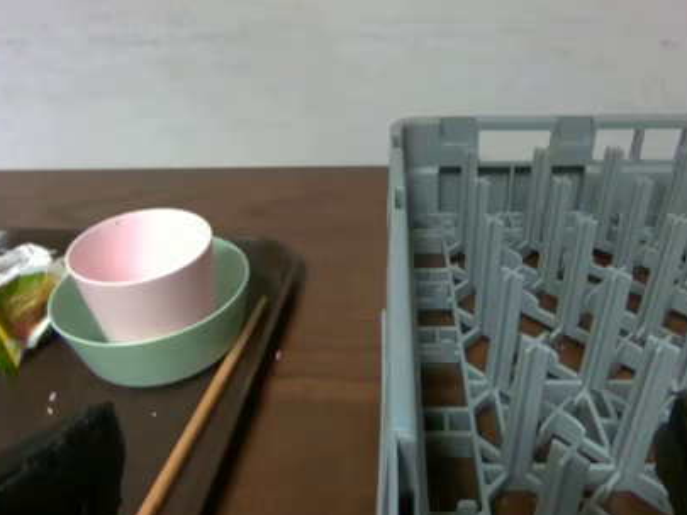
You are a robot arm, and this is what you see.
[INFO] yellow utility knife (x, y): yellow utility knife not found
[INFO] depth at the chopstick: 300 mm
[INFO] green bowl visible: yes
